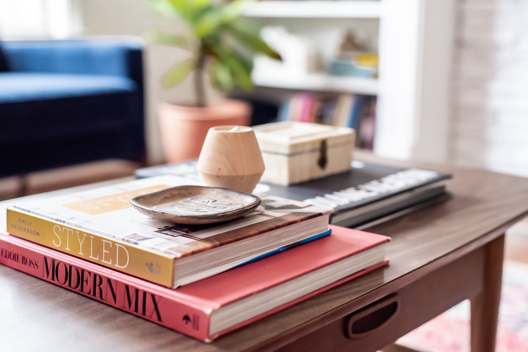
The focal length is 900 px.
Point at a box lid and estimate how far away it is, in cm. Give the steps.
Location: (300, 137)
Edge pixels: (257, 137), (353, 136)
Size in the image = sqrt((353 - 257)**2 + (137 - 136)**2) = 96 px
Real size ~ 13.1 cm
Distance from the camera = focal length * real size / size in the image = 900 * 13.1 / 96 = 122.8 cm
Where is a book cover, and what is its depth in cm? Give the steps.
Location: (139, 233)
Edge pixels: (7, 228), (326, 228)
Size in the image = 326 - 7 = 319 px
Real size ~ 31.8 cm
Distance from the camera = focal length * real size / size in the image = 900 * 31.8 / 319 = 89.7 cm
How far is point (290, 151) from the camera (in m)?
1.16
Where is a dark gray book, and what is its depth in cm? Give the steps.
Location: (347, 189)
Edge pixels: (135, 175), (446, 194)
Size in the image = sqrt((446 - 135)**2 + (194 - 175)**2) = 312 px
Real size ~ 39.7 cm
Distance from the camera = focal length * real size / size in the image = 900 * 39.7 / 312 = 114.5 cm
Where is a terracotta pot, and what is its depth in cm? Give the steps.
Location: (196, 126)
Edge pixels: (162, 139), (249, 105)
Size in the image = sqrt((249 - 162)**2 + (139 - 105)**2) = 93 px
Real size ~ 25.9 cm
Distance from the camera = focal length * real size / size in the image = 900 * 25.9 / 93 = 250.6 cm
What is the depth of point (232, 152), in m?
0.99
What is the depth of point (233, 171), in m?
0.99
